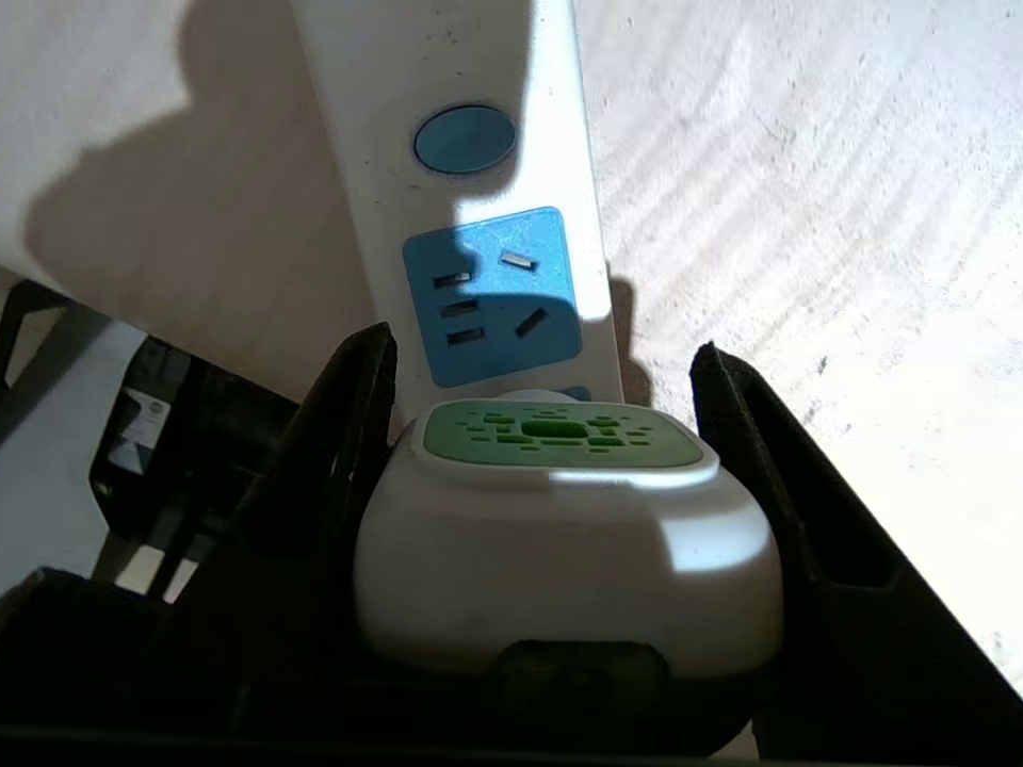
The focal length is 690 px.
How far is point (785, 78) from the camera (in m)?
0.181
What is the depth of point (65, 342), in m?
0.647
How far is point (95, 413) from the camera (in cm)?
69.0
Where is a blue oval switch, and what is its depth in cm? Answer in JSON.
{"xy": [465, 139], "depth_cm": 13.7}
